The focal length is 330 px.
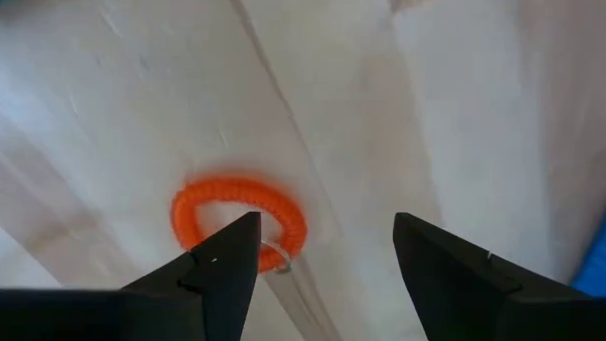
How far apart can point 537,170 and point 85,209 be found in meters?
0.185

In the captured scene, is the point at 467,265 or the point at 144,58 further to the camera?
the point at 144,58

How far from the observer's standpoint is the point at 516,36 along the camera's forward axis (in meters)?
0.107

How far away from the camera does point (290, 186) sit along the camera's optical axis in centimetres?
13.0

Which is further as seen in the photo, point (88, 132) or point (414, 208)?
point (414, 208)

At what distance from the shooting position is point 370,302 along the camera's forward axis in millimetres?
161

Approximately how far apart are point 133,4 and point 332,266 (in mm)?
127

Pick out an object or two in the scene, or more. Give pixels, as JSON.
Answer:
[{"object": "orange coil ring", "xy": [291, 224]}]

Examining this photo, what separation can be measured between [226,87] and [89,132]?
0.054m

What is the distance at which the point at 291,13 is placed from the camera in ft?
0.333

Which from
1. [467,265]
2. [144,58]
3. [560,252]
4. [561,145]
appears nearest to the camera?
[467,265]

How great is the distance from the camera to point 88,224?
134 millimetres

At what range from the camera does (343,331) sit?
171 mm

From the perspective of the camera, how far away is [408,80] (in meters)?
0.113

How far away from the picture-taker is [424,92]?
11.5 cm

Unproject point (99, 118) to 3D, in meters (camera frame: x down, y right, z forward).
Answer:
(-0.019, -0.073, 0.114)

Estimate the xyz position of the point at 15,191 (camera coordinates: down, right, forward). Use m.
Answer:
(0.008, -0.114, 0.126)

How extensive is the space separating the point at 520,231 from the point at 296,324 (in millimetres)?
115
